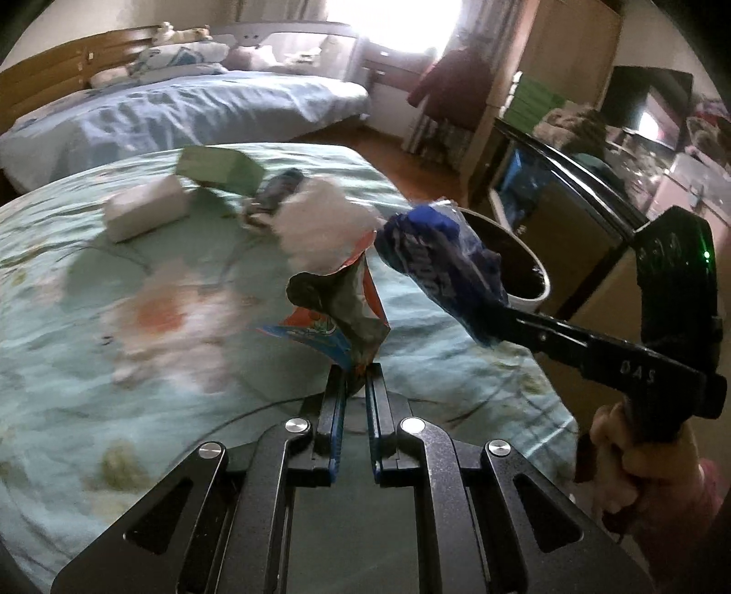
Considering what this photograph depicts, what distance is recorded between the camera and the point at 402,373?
16.5 cm

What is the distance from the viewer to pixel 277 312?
0.175 m

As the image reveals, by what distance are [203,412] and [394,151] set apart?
2492 mm

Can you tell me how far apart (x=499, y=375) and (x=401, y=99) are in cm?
271.5

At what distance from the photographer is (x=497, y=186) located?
1.098m

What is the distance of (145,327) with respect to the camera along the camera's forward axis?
0.141 m

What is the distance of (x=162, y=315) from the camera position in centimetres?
15.0

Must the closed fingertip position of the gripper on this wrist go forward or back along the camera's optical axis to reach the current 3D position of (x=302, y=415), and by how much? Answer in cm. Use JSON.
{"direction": "back", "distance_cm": 4.2}

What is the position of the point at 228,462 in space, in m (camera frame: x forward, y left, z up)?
(0.065, 0.035, -0.046)

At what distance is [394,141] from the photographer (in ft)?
7.766

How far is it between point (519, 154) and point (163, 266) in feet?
4.089

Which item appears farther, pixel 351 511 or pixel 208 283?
pixel 208 283

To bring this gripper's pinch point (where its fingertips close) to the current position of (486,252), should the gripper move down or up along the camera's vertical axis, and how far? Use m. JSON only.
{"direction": "up", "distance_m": 0.063}

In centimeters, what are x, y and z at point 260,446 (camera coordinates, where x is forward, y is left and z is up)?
(6.9, 2.6, -4.1)

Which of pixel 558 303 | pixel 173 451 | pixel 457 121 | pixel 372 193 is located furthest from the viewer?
pixel 457 121

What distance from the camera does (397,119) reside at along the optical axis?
2223 mm

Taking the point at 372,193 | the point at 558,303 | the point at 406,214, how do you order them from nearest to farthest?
the point at 406,214, the point at 372,193, the point at 558,303

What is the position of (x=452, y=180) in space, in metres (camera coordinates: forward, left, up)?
(2.017, -0.800, 0.958)

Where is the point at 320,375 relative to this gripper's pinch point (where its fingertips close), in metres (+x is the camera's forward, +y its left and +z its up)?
(0.022, 0.017, -0.007)

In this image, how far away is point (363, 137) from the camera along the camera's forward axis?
7.298ft

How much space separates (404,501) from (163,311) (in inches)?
6.99

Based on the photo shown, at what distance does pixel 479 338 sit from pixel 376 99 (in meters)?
2.770

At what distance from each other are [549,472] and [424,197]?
1.689 metres

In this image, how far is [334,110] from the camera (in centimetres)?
113.4

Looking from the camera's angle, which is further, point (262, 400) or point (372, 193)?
point (372, 193)

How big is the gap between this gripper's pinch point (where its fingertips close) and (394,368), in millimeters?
45

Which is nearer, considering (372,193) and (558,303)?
(372,193)
